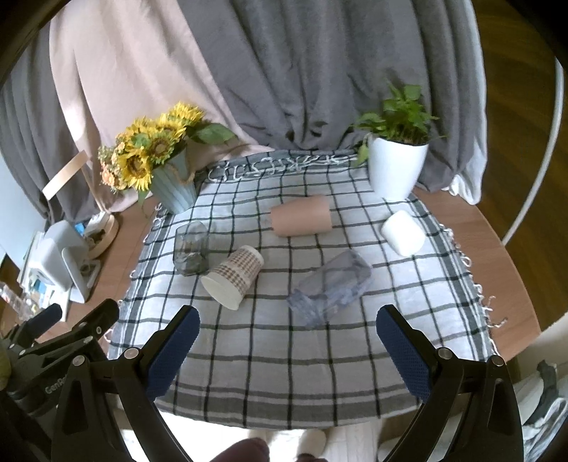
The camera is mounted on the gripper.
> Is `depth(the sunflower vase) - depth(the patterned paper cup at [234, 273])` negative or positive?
positive
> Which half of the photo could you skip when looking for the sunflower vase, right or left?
right
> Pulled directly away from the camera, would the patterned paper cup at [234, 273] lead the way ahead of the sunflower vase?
no
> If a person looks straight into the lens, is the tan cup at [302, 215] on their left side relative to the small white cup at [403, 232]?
no
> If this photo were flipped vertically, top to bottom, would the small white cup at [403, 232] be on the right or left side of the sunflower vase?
right
